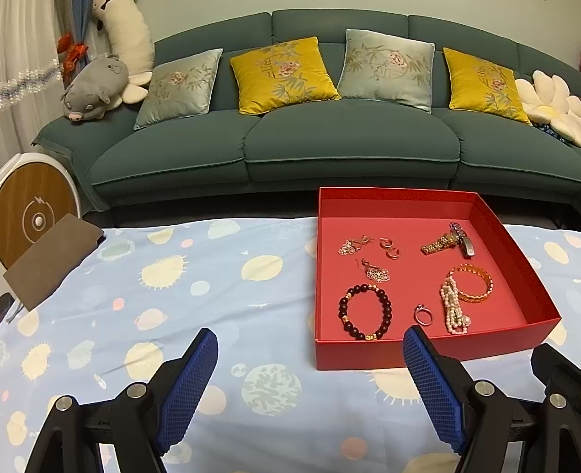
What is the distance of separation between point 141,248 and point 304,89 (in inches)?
37.73

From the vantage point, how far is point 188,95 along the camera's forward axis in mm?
1114

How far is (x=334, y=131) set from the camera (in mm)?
847

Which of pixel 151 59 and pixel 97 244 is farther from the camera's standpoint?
pixel 151 59

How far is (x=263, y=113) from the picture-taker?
1.091 metres

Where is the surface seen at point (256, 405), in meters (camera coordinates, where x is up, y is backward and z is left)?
(-0.139, -0.204, 0.030)

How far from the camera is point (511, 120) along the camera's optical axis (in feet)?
2.927

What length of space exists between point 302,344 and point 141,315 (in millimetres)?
192

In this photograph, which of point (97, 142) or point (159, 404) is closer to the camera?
point (159, 404)

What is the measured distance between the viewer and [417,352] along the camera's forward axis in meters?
0.089

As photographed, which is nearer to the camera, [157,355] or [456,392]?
[456,392]

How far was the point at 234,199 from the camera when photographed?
1.296 meters

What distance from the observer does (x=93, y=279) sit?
1.145 ft

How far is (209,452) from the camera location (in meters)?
0.171

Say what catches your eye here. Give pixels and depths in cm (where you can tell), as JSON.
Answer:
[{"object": "brown card", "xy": [55, 261]}, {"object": "gold watch", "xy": [448, 240], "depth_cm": 33.1}, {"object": "pearl bracelet", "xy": [453, 307]}, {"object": "ring", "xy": [423, 316]}, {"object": "green sofa", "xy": [338, 142], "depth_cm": 82.6}, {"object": "dark bead bracelet", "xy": [365, 312]}]

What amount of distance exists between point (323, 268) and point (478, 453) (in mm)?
288

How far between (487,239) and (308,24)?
4.557 ft

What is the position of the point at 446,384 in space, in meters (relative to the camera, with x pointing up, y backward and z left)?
(-0.043, -0.066, -0.046)
